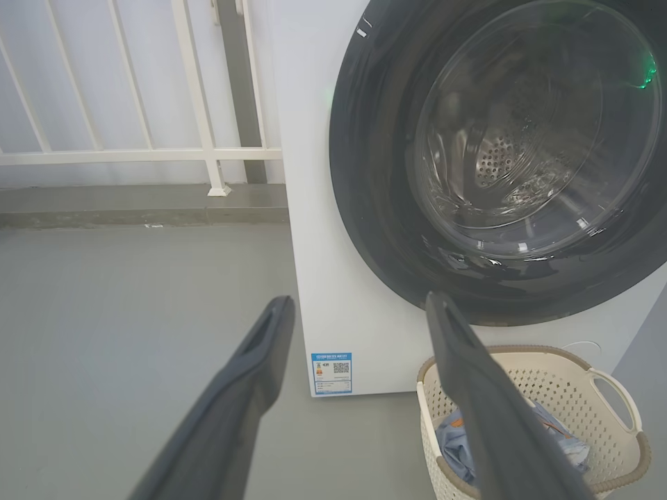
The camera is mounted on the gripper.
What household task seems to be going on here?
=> The robot seems to be doing the laundry.
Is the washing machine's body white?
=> Yes, the washing machine's body is white.
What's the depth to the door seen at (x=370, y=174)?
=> 36.7 centimetres
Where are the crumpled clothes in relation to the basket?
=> The crumpled clothes are inside the basket.
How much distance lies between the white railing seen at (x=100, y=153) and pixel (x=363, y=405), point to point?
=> 107.6 centimetres
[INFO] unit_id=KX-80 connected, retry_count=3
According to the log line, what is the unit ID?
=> KX-80
